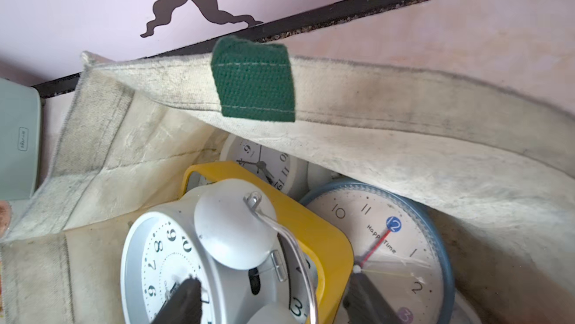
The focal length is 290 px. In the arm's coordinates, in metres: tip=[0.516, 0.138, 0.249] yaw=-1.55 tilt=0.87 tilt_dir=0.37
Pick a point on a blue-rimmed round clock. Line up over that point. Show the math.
Blue-rimmed round clock: at (397, 251)
Spot straight below the gripper: (343, 264)
Gap right in the image ≈ 0.035 m
Gap up in the image ≈ 0.008 m
Image right, in the arm's axes = (cos(yaw), sin(yaw)) = (cos(-1.55), sin(-1.55)) = (0.021, -1.000)
Image up, in the arm's axes = (-sin(yaw), cos(yaw)) = (1.000, 0.021)
Move = gap right × image right + gap up × image up = 0.035 × (0.021, -1.000) + 0.008 × (1.000, 0.021) = (0.009, -0.035) m
New position = tip + move = (0.516, 0.138) + (0.009, -0.035) = (0.525, 0.103) m
Distance to move = √(0.009² + (-0.035)²) = 0.036 m
Already lined up (within 0.02 m)? 0.036 ≥ 0.02, so no
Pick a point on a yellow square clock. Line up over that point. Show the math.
Yellow square clock: at (318, 233)
Spot straight below the gripper: (343, 264)
Gap right in the image ≈ -0.015 m
Gap up in the image ≈ 0.019 m
Image right, in the arm's axes = (cos(yaw), sin(yaw)) = (cos(-1.55), sin(-1.55)) = (0.021, -1.000)
Image up, in the arm's axes = (-sin(yaw), cos(yaw)) = (1.000, 0.021)
Move = gap right × image right + gap up × image up = -0.015 × (0.021, -1.000) + 0.019 × (1.000, 0.021) = (0.019, 0.015) m
New position = tip + move = (0.516, 0.138) + (0.019, 0.015) = (0.535, 0.153) m
Distance to move = √(0.019² + 0.015²) = 0.024 m
Already lined up (within 0.02 m)? 0.024 ≥ 0.02, so no
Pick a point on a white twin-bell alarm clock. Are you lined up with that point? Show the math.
White twin-bell alarm clock: at (229, 283)
Spot straight below the gripper: (343, 264)
Gap right in the image ≈ -0.049 m
Gap up in the image ≈ -0.006 m
Image right, in the arm's axes = (cos(yaw), sin(yaw)) = (cos(-1.55), sin(-1.55)) = (0.021, -1.000)
Image up, in the arm's axes = (-sin(yaw), cos(yaw)) = (1.000, 0.021)
Move = gap right × image right + gap up × image up = -0.049 × (0.021, -1.000) + (-0.006) × (1.000, 0.021) = (-0.007, 0.049) m
New position = tip + move = (0.516, 0.138) + (-0.007, 0.049) = (0.509, 0.187) m
Distance to move = √((-0.007)² + 0.049²) = 0.049 m
Lined up (within 0.02 m)? 0.049 ≥ 0.02, so no
